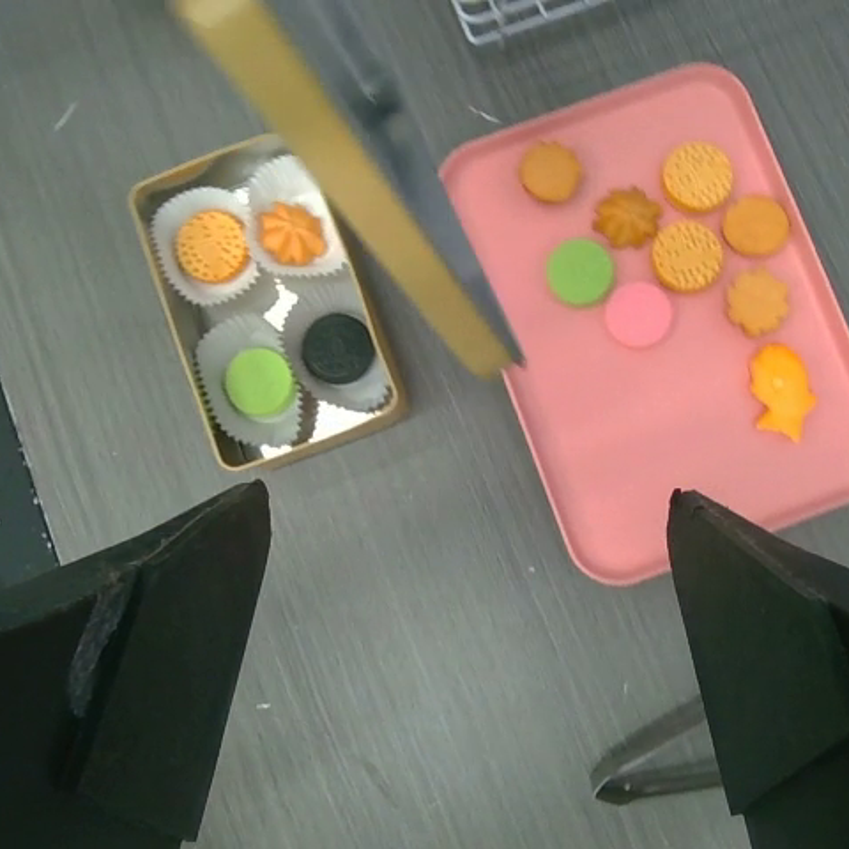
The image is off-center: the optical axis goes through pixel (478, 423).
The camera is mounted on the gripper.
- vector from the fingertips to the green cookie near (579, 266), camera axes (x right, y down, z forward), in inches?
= (2.7, -4.8, 12.0)
